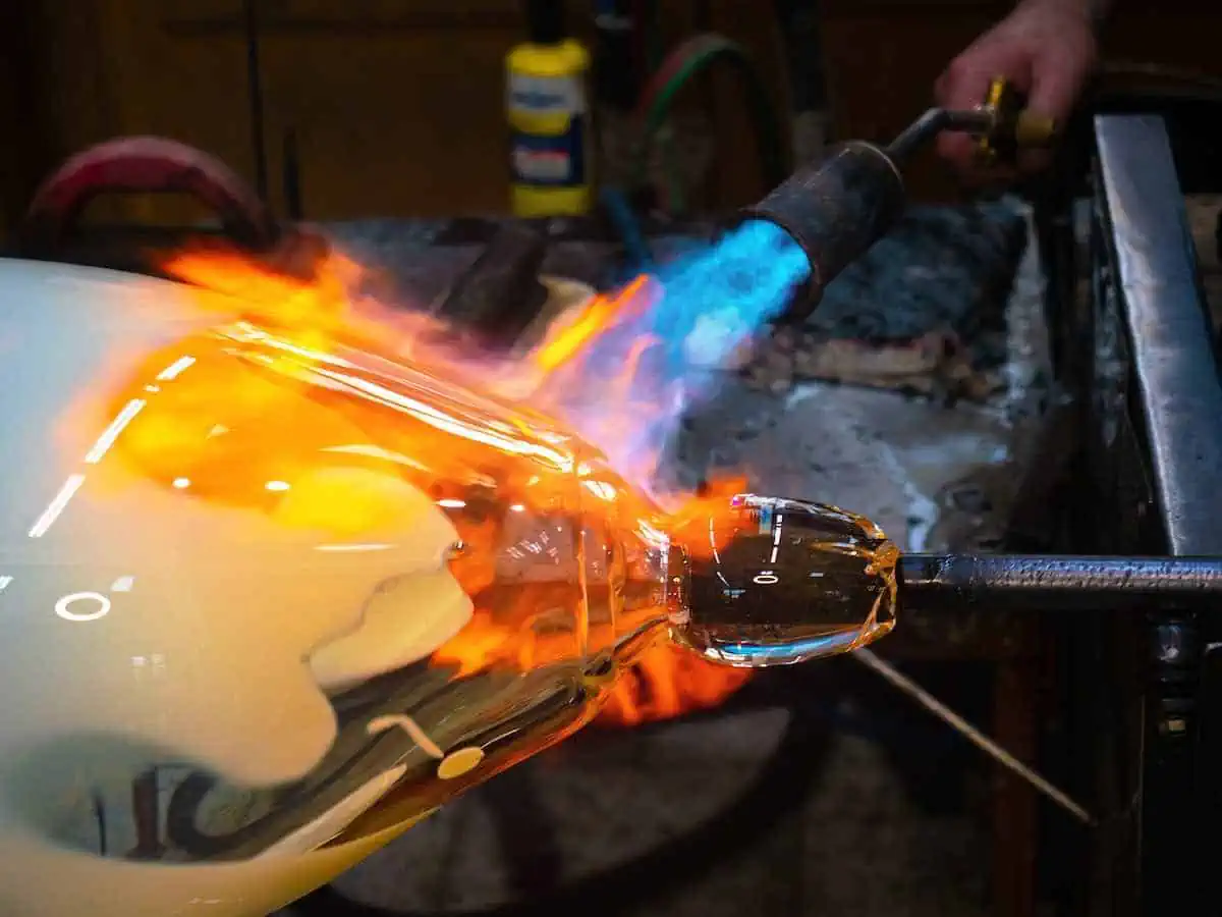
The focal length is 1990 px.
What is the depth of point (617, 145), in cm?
191.1
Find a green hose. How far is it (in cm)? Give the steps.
Position in the image: (679, 78)
Edges: (642, 94), (781, 124)
Apparent size = sqrt((781 - 642)^2 + (124 - 94)^2) = 142 px
Real size: about 13.1 cm
Distance from the camera = focal length * real size / apparent size = 1990 * 13.1 / 142 = 183.6 cm
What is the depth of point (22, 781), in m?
0.898
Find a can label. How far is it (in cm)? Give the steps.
Position in the image: (548, 129)
Edges: (542, 77), (552, 185)
Apparent size = sqrt((552 - 542)^2 + (185 - 77)^2) = 108 px
Real size: about 10.3 cm
Distance from the camera = focal length * real size / apparent size = 1990 * 10.3 / 108 = 189.8 cm
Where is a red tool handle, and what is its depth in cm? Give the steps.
Position in the image: (147, 178)
Edges: (42, 185), (264, 203)
Apparent size = sqrt((264 - 42)^2 + (203 - 185)^2) = 223 px
Real size: about 18.5 cm
Distance from the camera = focal length * real size / apparent size = 1990 * 18.5 / 223 = 165.1 cm
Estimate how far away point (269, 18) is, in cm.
231.7
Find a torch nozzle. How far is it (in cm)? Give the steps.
Position in the image: (878, 182)
Edges: (789, 233), (1024, 102)
Apparent size = sqrt((1024 - 789)^2 + (233 - 102)^2) = 269 px
Real size: about 16.8 cm
Distance from the camera = focal length * real size / apparent size = 1990 * 16.8 / 269 = 124.3 cm
